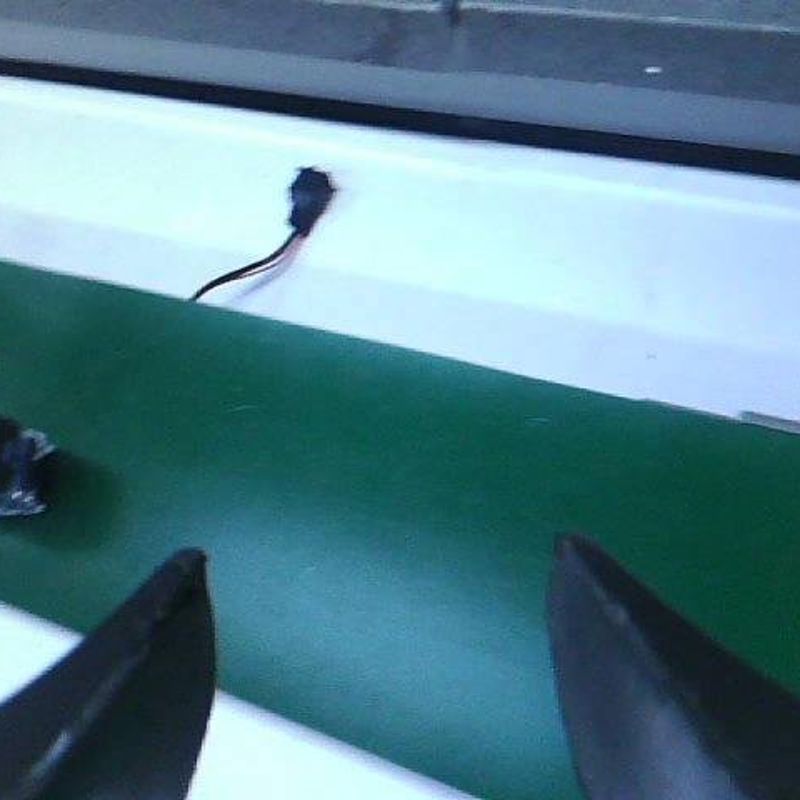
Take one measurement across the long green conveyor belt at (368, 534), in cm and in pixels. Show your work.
Actual size ≈ 14.1 cm
Opposite edges: (326, 730), (408, 352)
Size in pixels = √((408 - 326)² + (730 - 352)²) = 387 px
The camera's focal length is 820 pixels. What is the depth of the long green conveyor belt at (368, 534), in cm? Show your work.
Depth = focal length · actual size / size in pixels = 820 · 14.1 / 387 = 29.9 cm
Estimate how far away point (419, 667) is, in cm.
27.3
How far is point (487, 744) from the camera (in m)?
0.259
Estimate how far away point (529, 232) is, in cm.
43.1
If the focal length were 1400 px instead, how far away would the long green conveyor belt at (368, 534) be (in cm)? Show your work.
Depth = focal length · actual size / size in pixels = 1400 · 14.1 / 387 = 51.0 cm
